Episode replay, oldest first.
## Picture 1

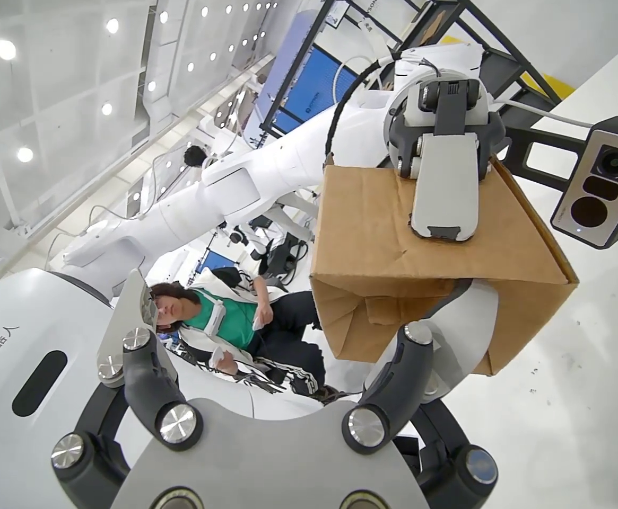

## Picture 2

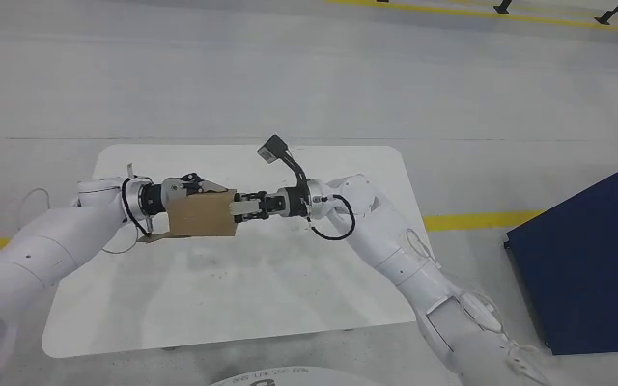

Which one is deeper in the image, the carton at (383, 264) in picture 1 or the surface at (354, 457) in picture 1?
The carton at (383, 264) in picture 1

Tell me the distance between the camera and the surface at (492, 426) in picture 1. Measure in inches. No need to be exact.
11 in

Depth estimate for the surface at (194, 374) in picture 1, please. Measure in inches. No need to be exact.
14 in

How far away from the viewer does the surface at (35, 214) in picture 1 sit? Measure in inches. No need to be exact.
136 in

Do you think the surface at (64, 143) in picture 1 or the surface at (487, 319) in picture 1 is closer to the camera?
The surface at (487, 319) in picture 1

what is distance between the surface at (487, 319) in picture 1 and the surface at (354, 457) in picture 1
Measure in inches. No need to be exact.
2 in

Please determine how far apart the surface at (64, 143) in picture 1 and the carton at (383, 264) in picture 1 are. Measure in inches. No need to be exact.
204 in

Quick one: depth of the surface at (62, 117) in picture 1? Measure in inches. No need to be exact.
120 in

